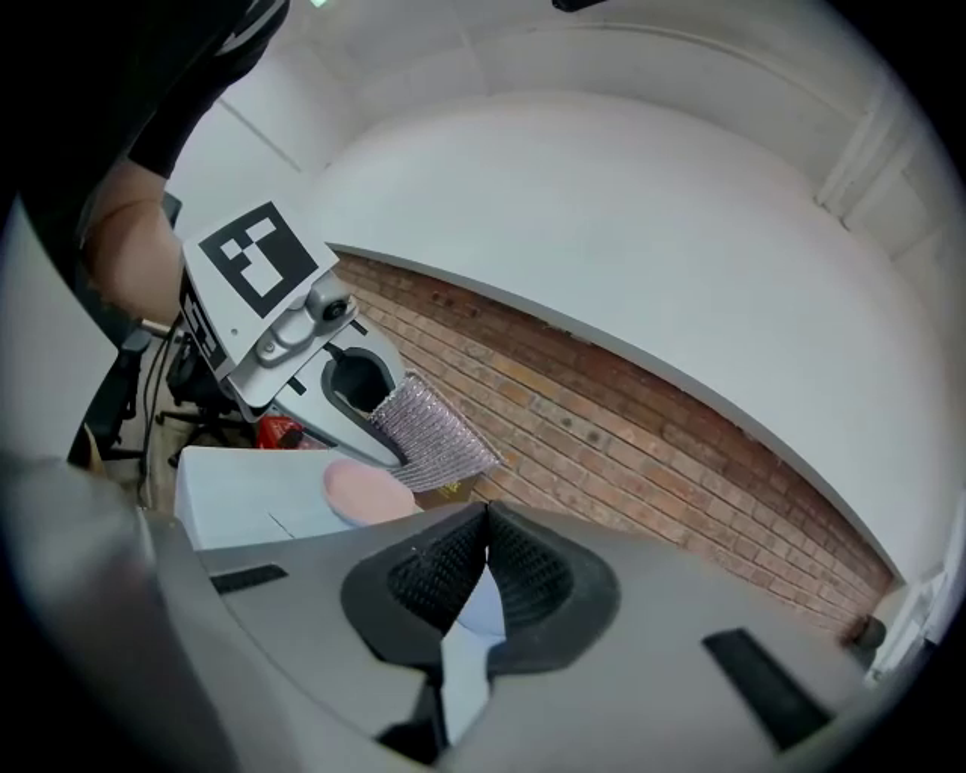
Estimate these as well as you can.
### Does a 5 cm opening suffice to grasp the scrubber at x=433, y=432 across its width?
No

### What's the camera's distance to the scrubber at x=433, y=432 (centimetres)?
14.7

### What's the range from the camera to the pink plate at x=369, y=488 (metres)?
0.553

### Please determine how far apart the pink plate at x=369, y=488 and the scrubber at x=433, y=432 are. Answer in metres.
0.556

